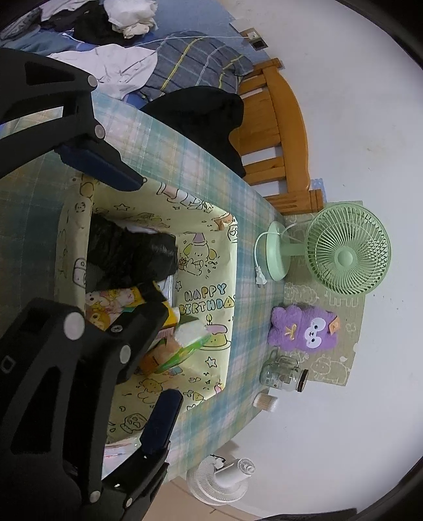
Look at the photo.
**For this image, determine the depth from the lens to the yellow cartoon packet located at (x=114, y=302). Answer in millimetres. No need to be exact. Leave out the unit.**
149

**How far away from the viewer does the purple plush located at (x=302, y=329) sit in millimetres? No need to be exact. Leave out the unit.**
475

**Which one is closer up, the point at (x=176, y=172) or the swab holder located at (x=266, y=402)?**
point at (x=176, y=172)

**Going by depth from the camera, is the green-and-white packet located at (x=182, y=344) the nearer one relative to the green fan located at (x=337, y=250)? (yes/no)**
Yes.

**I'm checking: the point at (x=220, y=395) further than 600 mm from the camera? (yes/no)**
No.

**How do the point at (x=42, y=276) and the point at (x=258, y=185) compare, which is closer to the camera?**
point at (x=42, y=276)

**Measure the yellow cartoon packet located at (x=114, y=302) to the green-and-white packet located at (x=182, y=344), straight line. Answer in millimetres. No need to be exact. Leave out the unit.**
69

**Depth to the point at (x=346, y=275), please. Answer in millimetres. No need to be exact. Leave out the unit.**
341

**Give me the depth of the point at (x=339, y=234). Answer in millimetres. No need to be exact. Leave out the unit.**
334

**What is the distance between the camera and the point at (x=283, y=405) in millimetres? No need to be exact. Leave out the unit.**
541

